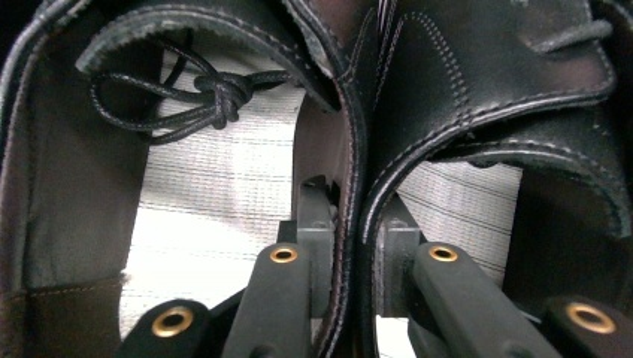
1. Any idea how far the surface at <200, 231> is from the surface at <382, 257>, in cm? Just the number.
18.7
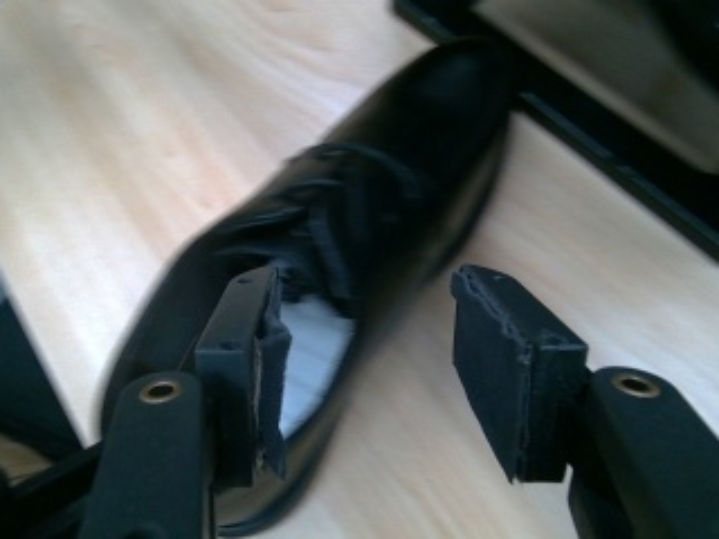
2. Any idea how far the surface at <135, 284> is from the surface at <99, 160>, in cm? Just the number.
9.6
